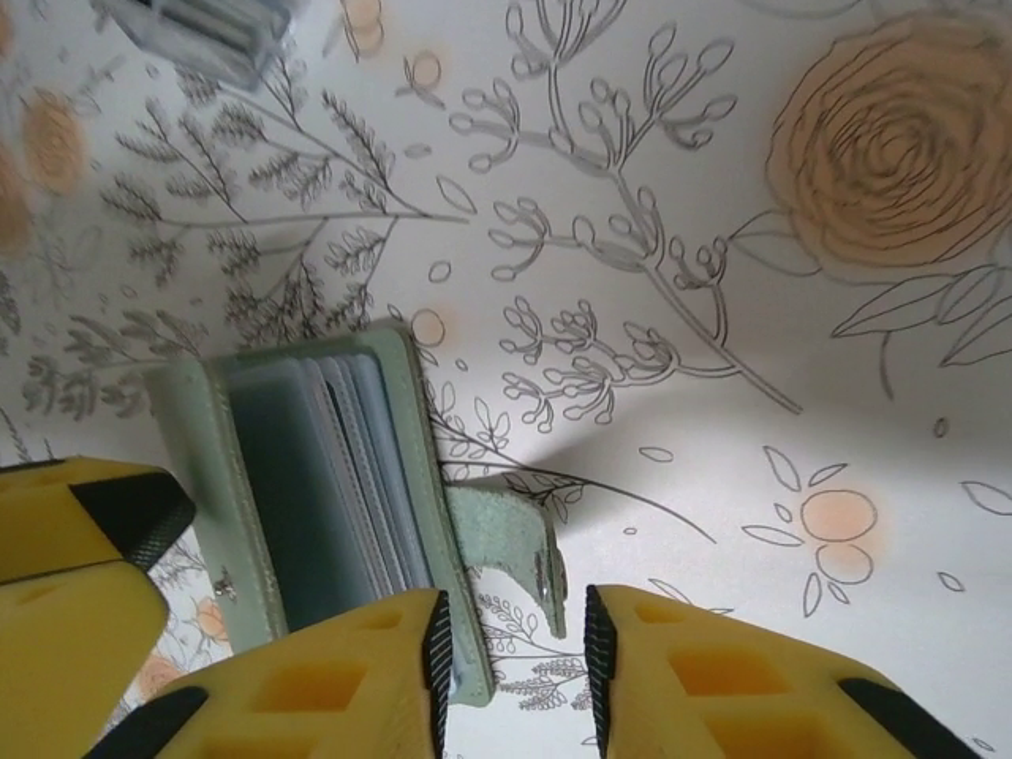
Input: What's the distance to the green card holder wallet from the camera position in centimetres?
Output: 15.3 centimetres.
